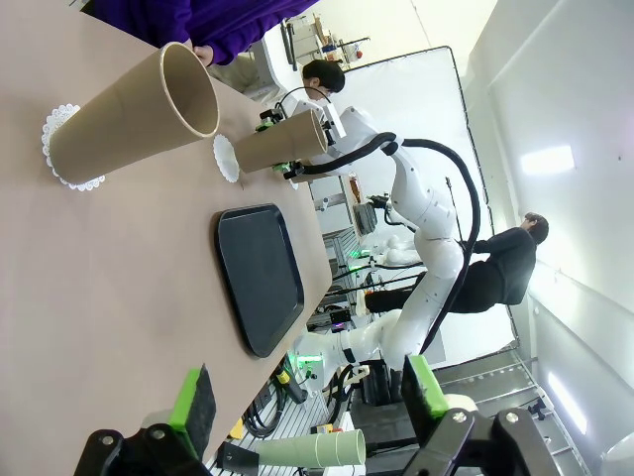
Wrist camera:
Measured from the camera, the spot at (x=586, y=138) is 2.05 metres away.
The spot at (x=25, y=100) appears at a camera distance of 0.24 metres.
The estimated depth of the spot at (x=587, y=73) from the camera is 1.83 metres.
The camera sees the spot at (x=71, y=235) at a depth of 0.28 metres.
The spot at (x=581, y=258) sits 2.37 metres from the camera.
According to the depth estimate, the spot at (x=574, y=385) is 2.49 metres from the camera.
